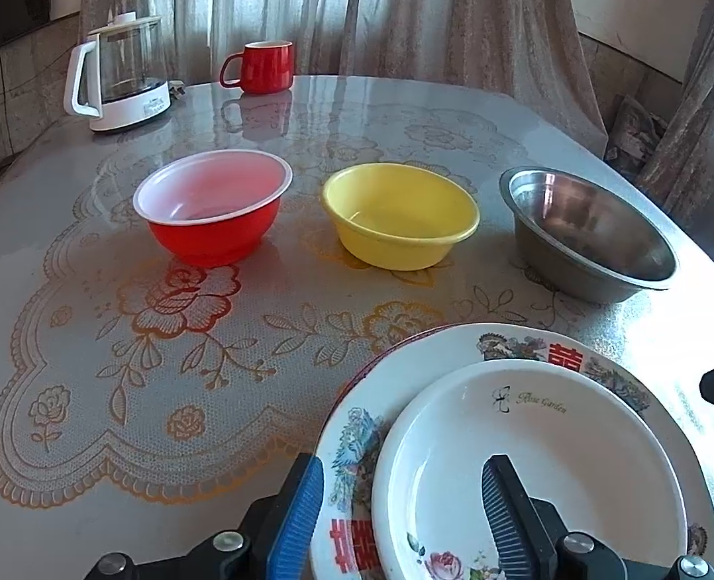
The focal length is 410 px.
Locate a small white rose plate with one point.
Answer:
(563, 462)

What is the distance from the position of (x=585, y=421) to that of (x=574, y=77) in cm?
205.1

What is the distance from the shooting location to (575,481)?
169mm

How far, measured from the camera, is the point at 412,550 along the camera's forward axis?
0.133 m

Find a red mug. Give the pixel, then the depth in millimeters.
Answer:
(262,66), 583 millimeters

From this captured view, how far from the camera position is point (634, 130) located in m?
2.003

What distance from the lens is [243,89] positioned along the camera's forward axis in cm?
61.4

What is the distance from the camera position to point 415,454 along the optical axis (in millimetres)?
159

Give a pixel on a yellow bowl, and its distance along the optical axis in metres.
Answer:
(400,215), 0.337 metres

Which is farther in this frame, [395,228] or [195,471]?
[395,228]

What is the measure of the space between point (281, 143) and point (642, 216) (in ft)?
1.298

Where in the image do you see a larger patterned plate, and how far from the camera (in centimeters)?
(352,443), 15.3 centimeters

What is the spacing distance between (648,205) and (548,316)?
0.400m

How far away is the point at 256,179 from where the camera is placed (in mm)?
308

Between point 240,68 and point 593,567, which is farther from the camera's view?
point 240,68

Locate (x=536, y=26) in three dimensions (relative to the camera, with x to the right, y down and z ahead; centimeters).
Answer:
(75.3, -125.2, 144.6)

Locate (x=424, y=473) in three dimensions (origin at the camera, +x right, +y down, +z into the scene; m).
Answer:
(0.028, 0.079, 0.161)

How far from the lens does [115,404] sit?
7.63 inches

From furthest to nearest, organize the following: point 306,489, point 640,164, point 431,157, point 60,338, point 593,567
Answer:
point 640,164
point 431,157
point 60,338
point 306,489
point 593,567

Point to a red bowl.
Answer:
(212, 208)

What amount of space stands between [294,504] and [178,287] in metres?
0.215

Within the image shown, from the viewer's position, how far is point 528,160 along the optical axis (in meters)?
0.511

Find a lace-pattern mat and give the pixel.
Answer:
(138, 357)
